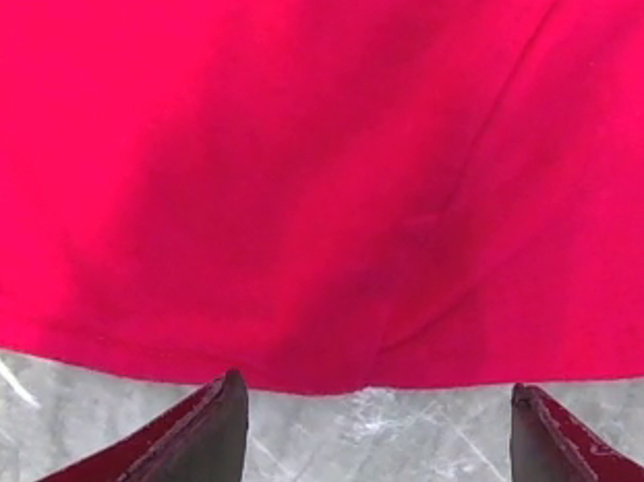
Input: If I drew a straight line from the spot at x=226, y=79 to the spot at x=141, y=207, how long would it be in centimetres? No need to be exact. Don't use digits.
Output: three centimetres
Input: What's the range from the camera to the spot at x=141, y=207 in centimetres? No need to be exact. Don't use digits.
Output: sixteen centimetres
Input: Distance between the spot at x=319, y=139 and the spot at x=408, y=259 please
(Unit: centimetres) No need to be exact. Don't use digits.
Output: three centimetres
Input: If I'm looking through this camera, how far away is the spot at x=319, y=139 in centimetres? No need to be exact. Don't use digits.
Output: sixteen centimetres
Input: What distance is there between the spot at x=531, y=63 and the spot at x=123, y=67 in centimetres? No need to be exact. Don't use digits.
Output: eight centimetres
